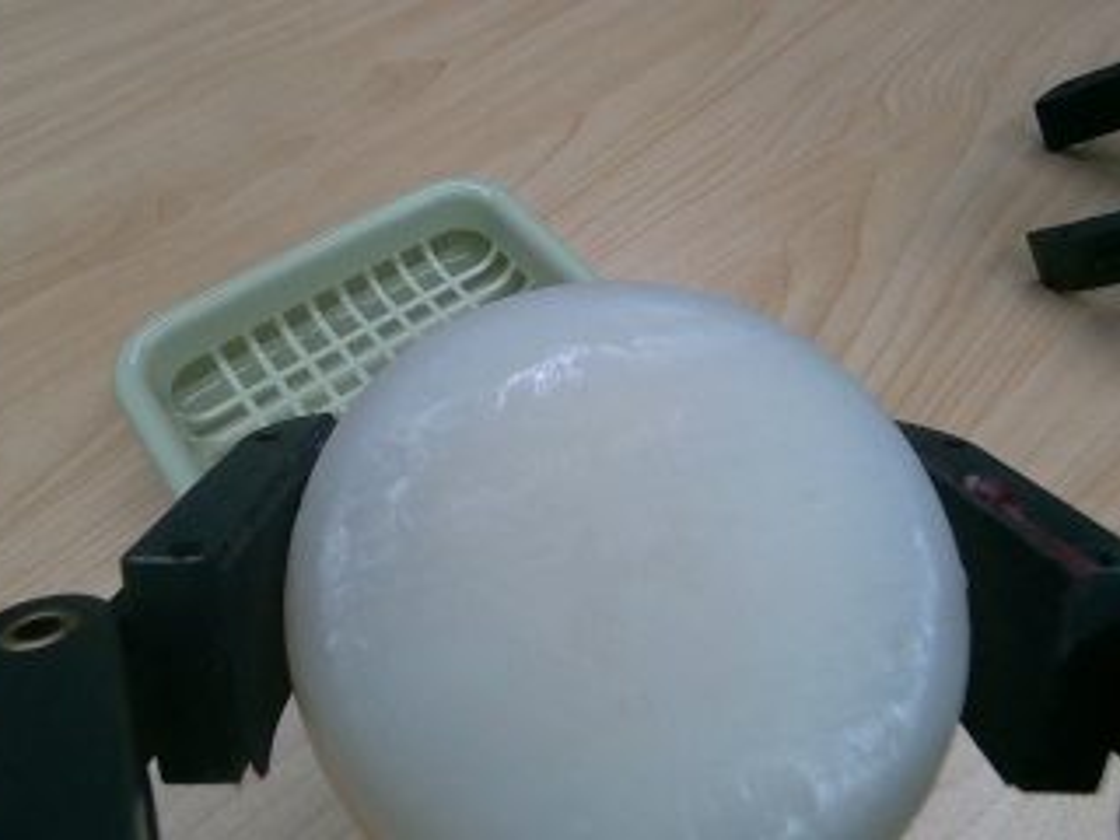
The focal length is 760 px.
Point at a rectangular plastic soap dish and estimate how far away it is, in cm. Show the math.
Position in the image: (260, 355)
Opposite edges: (135, 422), (529, 216)
Size in the image = sqrt((529 - 135)^2 + (422 - 216)^2) = 445 px
Physical size ≈ 11.9 cm
Distance from the camera = focal length * physical size / size in the image = 760 * 11.9 / 445 = 20.3 cm
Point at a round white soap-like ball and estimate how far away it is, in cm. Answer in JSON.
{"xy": [628, 586], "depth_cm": 6.6}
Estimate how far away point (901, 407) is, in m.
0.227
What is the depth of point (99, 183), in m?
0.270
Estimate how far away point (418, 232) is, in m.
0.227
